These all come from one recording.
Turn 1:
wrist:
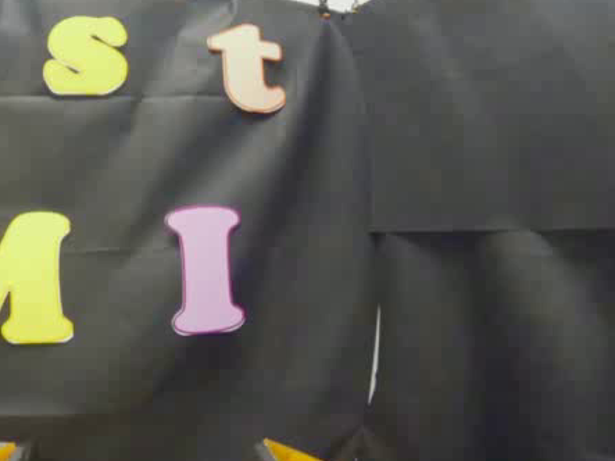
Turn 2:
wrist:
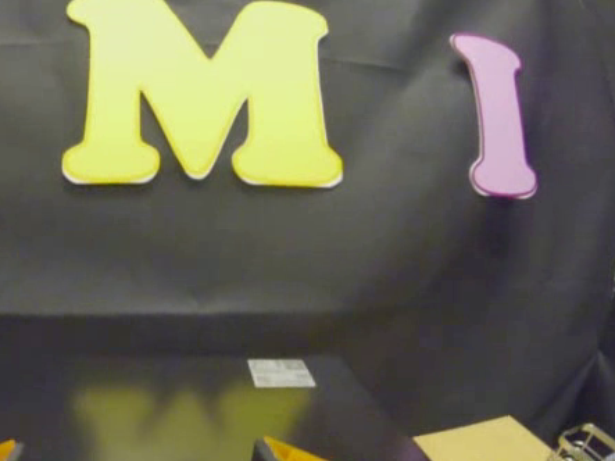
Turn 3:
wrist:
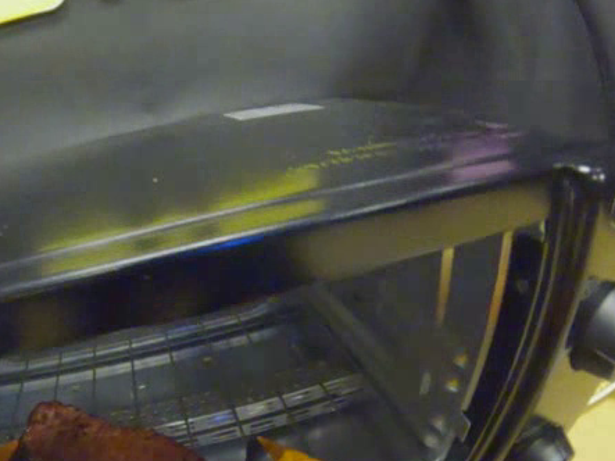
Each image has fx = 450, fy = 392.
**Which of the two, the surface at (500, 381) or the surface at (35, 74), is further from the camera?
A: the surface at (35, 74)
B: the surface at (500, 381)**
A

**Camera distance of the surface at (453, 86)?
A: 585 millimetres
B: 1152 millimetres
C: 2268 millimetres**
A

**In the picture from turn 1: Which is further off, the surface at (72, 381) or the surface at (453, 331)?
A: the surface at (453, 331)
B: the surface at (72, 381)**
A

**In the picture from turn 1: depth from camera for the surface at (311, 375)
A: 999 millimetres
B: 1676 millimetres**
A

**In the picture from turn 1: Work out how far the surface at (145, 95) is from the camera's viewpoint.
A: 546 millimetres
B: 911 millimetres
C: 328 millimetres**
B

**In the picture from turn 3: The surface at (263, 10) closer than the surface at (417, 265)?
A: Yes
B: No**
B

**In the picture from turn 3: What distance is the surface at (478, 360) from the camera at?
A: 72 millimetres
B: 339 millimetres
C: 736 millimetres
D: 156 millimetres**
D

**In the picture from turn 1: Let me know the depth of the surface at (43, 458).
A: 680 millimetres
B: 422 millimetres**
A

